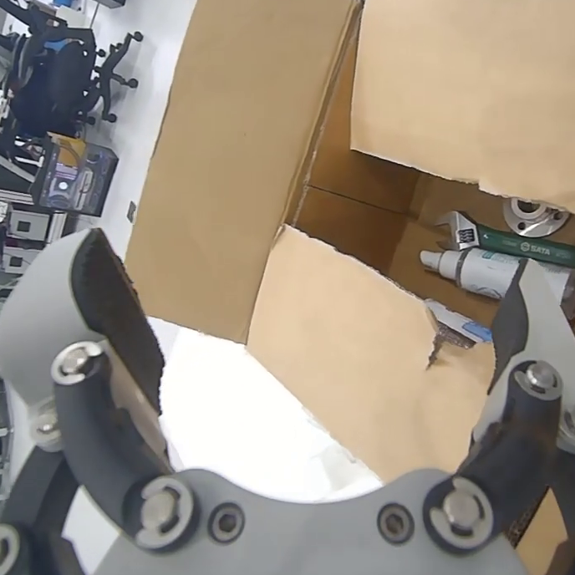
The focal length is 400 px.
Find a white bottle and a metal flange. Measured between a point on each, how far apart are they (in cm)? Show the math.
White bottle: at (477, 268), depth ≈ 35.9 cm
Metal flange: at (531, 215), depth ≈ 34.2 cm
Offset across the image ≈ 6.2 cm
Depth offset = 35.9 - 34.2 = 1.7 cm
Straight-line distance = √(offset across the image² + depth offset²) = √(6.2² + 1.7²) = 6.4 cm
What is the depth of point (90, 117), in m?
3.101
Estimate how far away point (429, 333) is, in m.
0.234
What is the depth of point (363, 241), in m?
0.411
